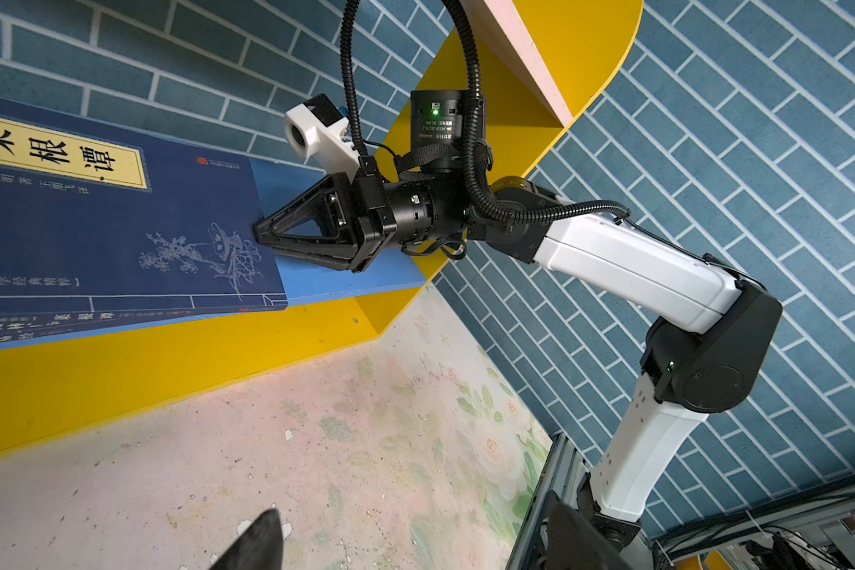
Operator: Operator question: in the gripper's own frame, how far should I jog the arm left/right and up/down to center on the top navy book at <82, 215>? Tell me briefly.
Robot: Go 19.7 centimetres to the left and 4.6 centimetres up.
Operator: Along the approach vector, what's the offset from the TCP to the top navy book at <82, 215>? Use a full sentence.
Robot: Only counting the approach direction, the top navy book at <82, 215> is forward of the fingertip plane by 15.7 centimetres.
